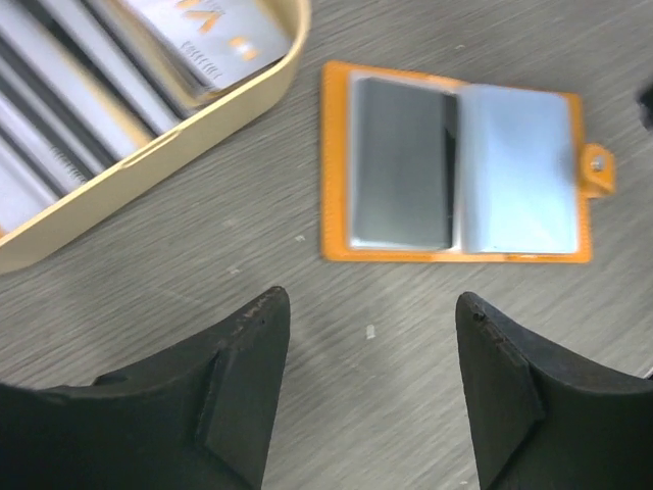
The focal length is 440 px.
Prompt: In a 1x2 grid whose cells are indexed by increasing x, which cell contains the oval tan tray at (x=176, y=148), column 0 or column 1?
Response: column 0

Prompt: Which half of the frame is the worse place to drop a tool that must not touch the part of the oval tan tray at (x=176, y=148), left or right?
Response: left

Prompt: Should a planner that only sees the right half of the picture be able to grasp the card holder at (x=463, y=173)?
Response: yes

